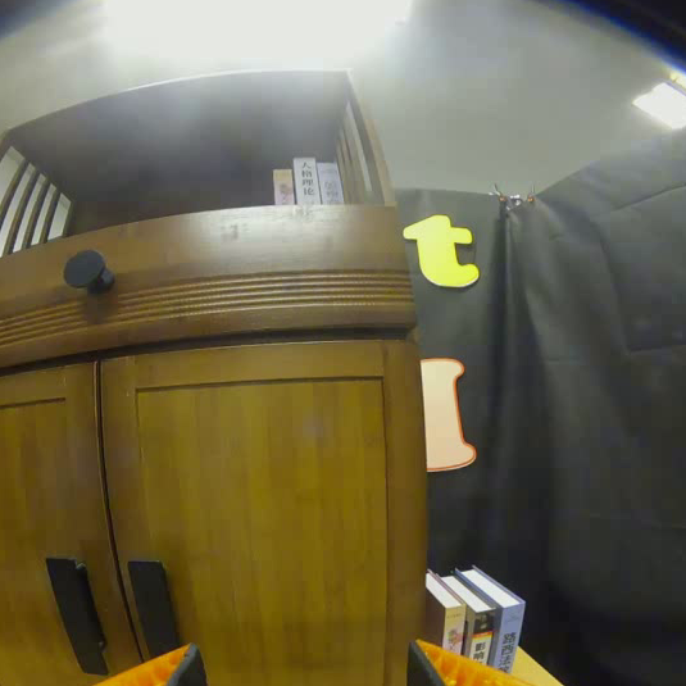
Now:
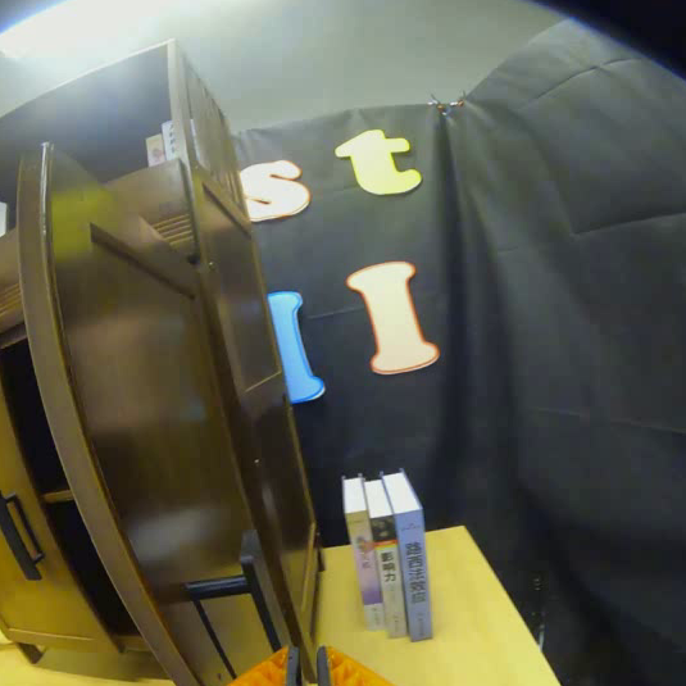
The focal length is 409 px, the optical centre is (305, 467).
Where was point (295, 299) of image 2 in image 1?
hidden
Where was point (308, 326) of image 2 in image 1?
hidden
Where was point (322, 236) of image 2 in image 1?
hidden
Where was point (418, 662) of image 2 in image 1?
out of view
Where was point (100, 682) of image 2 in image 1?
out of view
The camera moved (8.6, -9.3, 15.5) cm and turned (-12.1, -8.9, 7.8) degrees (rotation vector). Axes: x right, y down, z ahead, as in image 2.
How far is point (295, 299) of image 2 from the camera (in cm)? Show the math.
Match in image 1: hidden, so can't triangulate
Depth by eye ~ 97.5 cm
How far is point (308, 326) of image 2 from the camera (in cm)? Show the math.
Match in image 1: hidden, so can't triangulate
Depth by eye ~ 100.1 cm
